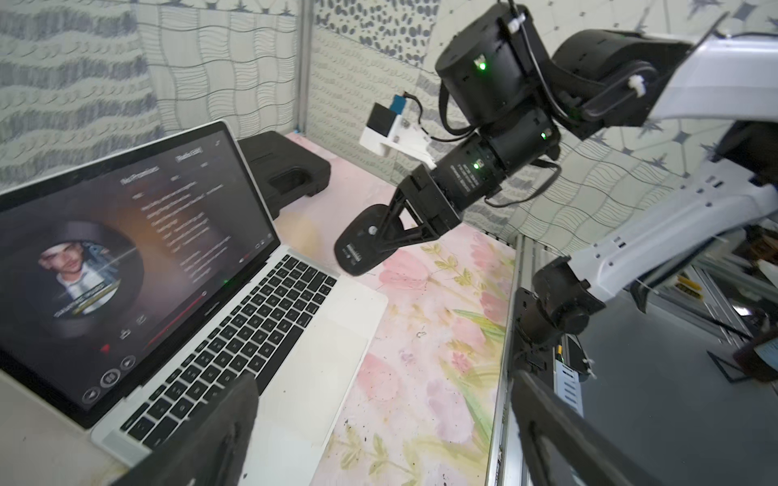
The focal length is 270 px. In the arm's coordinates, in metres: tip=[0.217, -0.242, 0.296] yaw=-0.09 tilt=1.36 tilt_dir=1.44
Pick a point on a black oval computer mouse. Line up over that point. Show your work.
Black oval computer mouse: at (358, 252)
Where the gripper would land: below the picture
Error right in the picture ≈ -0.007 m
Error up in the picture ≈ 0.197 m
Picture right, in the arm's axes = (cos(yaw), sin(yaw)) = (cos(-0.09), sin(-0.09)) = (0.996, -0.090)
Picture up, in the arm's axes = (-sin(yaw), cos(yaw)) = (0.090, 0.996)
Move = error right × picture right + error up × picture up = -0.007 × (0.996, -0.090) + 0.197 × (0.090, 0.996) = (0.011, 0.197) m
New position = tip + move = (0.217, -0.242) + (0.011, 0.197) = (0.228, -0.045) m
Distance to move = √(0.011² + 0.197²) = 0.197 m
Already lined up (within 0.02 m)? 0.197 ≥ 0.02, so no
